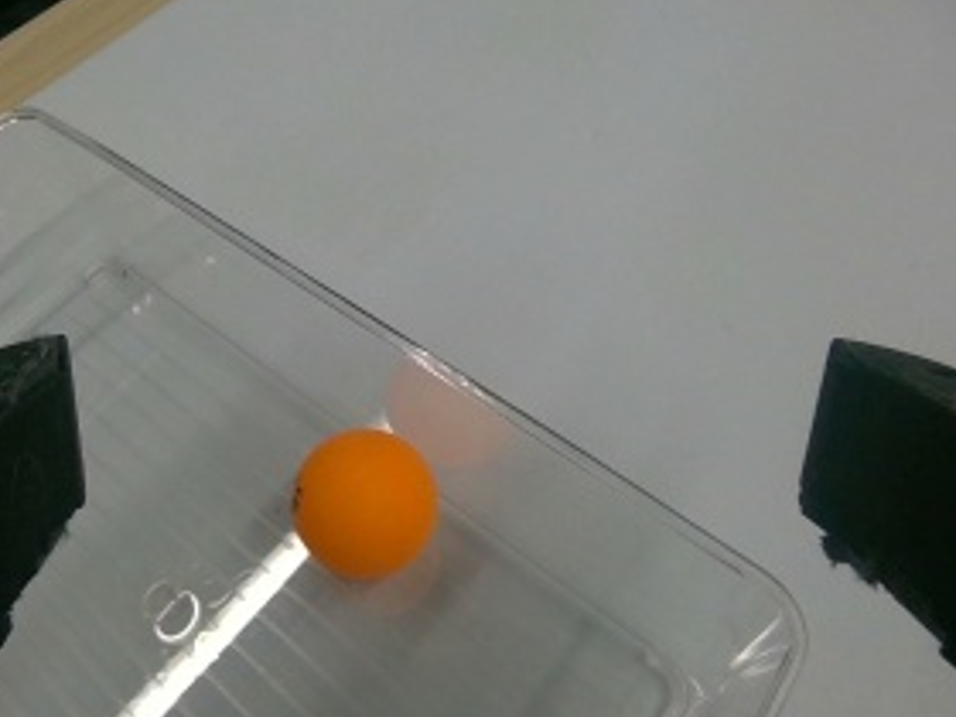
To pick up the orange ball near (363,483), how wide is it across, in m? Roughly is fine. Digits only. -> 0.04
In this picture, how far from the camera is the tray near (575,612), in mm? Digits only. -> 206
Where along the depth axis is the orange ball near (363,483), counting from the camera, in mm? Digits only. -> 194
